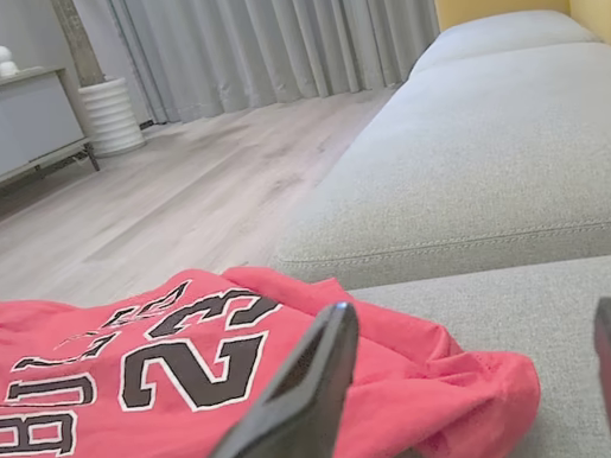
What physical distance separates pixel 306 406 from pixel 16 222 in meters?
2.707

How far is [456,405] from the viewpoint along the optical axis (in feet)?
0.672

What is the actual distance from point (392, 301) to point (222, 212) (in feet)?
5.480

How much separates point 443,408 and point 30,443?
0.728 feet

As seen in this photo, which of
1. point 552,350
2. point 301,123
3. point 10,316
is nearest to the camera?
point 552,350

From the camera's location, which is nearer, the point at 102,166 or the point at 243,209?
the point at 243,209

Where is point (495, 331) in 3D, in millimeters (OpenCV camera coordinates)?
(102, 56, 308)

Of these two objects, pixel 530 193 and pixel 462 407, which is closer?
pixel 462 407

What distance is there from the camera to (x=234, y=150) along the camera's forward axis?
2.871 m

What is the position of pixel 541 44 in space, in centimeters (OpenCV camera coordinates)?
(60.9, -49.3, 147.6)

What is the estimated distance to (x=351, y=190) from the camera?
69.6 centimetres

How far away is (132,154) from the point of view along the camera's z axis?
3322 mm

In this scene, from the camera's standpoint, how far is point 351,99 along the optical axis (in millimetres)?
3373

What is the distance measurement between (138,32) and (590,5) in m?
2.915

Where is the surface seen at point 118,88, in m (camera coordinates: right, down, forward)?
(-0.901, -0.697, 3.337)

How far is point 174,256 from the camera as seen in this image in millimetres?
1745

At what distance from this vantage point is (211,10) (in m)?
3.776

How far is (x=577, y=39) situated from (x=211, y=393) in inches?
58.52

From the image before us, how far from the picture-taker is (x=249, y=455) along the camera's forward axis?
7.5cm

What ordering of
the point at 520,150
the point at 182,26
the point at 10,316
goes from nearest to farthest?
1. the point at 10,316
2. the point at 520,150
3. the point at 182,26

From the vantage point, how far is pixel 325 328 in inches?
3.95

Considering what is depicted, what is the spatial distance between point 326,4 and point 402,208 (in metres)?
3.210

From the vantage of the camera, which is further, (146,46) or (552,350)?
(146,46)
